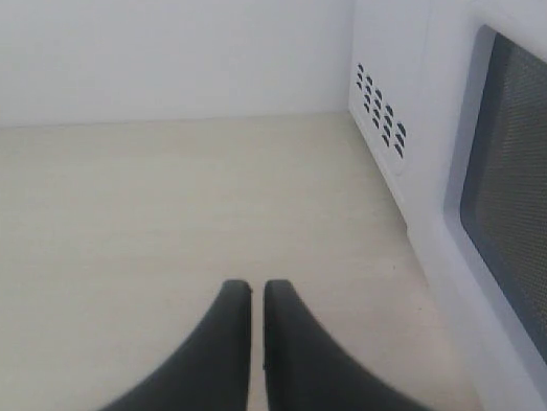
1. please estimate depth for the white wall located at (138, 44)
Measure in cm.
61.0
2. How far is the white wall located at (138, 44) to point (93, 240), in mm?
265
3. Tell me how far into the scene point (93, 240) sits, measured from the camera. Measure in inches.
18.4
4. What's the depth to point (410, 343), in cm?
35.6
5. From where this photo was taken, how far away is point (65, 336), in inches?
14.6
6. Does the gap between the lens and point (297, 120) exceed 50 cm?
Yes
